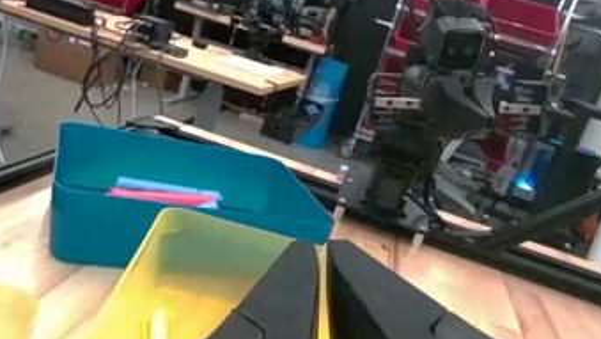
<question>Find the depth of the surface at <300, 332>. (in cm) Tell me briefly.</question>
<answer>In this image, the depth of the surface at <300, 332> is roughly 6.9 cm.</answer>
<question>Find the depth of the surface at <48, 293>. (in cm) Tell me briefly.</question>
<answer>In this image, the depth of the surface at <48, 293> is roughly 41.9 cm.</answer>
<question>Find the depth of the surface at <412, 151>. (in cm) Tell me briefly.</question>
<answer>In this image, the depth of the surface at <412, 151> is roughly 73.8 cm.</answer>
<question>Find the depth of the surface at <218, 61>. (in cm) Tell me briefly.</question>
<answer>In this image, the depth of the surface at <218, 61> is roughly 228.4 cm.</answer>
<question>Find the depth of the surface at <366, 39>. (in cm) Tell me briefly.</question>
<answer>In this image, the depth of the surface at <366, 39> is roughly 486.2 cm.</answer>
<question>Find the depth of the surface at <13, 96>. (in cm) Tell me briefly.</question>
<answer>In this image, the depth of the surface at <13, 96> is roughly 362.2 cm.</answer>
